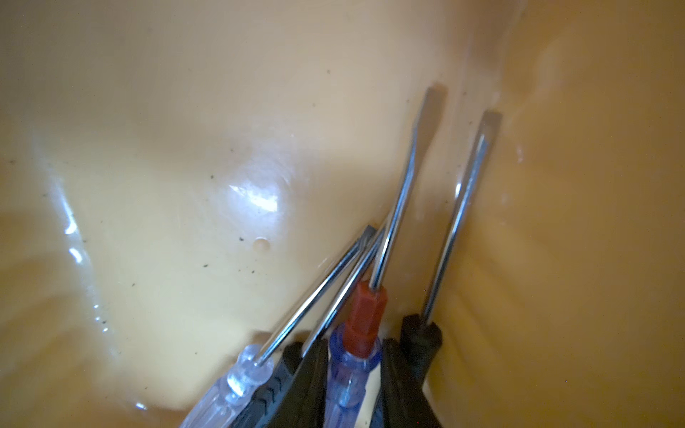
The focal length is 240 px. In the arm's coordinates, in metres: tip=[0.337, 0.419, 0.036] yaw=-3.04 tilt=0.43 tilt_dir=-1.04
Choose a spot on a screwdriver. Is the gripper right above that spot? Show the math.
Screwdriver: at (364, 314)
Going straight down, the gripper lands at: (347, 351)
Error right in the picture ≈ 0.007 m
Error up in the picture ≈ 0.015 m
Picture right, in the arm's axes = (cos(yaw), sin(yaw)) = (cos(-3.04), sin(-3.04)) = (-0.995, -0.101)
Picture up, in the arm's axes = (-sin(yaw), cos(yaw)) = (0.101, -0.995)
Move = error right * picture right + error up * picture up = 0.007 * (-0.995, -0.101) + 0.015 * (0.101, -0.995) = (-0.005, -0.016) m
Target = tip + move = (0.337, 0.419) + (-0.005, -0.016) = (0.332, 0.403) m
Length of the move = sqrt((-0.005)^2 + (-0.016)^2) = 0.017 m
Lined up (within 0.02 m)? 0.017 < 0.02, so yes
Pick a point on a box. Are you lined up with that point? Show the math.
Box: at (166, 166)
Going straight down, the gripper lands at: (347, 351)
Error right in the picture ≈ -0.062 m
Error up in the picture ≈ 0.066 m
Picture right, in the arm's axes = (cos(yaw), sin(yaw)) = (cos(-3.04), sin(-3.04)) = (-0.995, -0.101)
Picture up, in the arm's axes = (-sin(yaw), cos(yaw)) = (0.101, -0.995)
Move = error right * picture right + error up * picture up = -0.062 * (-0.995, -0.101) + 0.066 * (0.101, -0.995) = (0.068, -0.059) m
Target = tip + move = (0.337, 0.419) + (0.068, -0.059) = (0.405, 0.360) m
Length of the move = sqrt(0.068^2 + (-0.059)^2) = 0.090 m
Lined up (within 0.02 m)? 0.090 >= 0.02, so no
